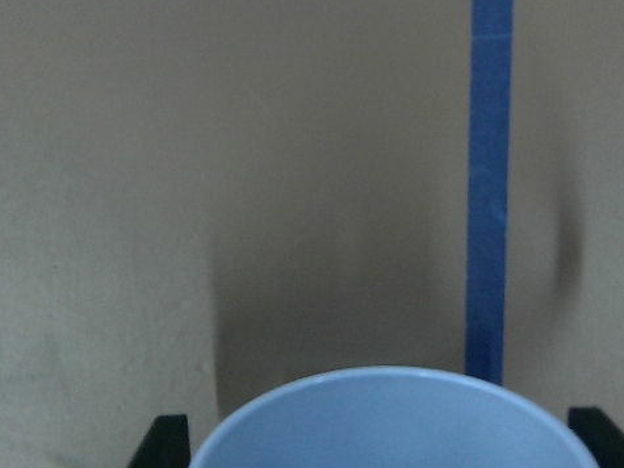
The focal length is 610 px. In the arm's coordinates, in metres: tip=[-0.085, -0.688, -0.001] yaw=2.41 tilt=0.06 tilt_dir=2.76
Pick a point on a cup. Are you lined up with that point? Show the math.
Cup: at (371, 442)
Where the gripper would land: (374, 424)
Gap right in the image ≈ -0.002 m
Gap up in the image ≈ 0.001 m
Image right, in the arm's axes = (cos(yaw), sin(yaw)) = (cos(2.41), sin(2.41)) = (-0.744, 0.668)
Image up, in the arm's axes = (-sin(yaw), cos(yaw)) = (-0.668, -0.744)
Move = gap right × image right + gap up × image up = -0.002 × (-0.744, 0.668) + 0.001 × (-0.668, -0.744) = (0.001, -0.002) m
Target = tip + move = (-0.085, -0.688) + (0.001, -0.002) = (-0.084, -0.690) m
Distance to move = √(0.001² + (-0.002)²) = 0.002 m
Lined up (within 0.02 m)? 0.002 < 0.02, so yes
